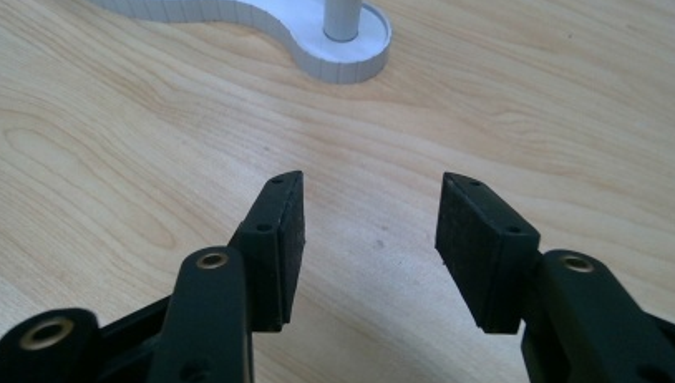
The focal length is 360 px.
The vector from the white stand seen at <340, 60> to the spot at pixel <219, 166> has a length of 8 centimetres.
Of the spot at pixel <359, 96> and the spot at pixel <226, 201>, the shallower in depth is the spot at pixel <226, 201>.
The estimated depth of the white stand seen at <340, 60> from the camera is 19 centimetres.
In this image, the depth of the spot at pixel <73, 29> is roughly 21 centimetres.
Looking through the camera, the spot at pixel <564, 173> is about 18 centimetres away.
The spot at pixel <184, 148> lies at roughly 17 centimetres from the camera.
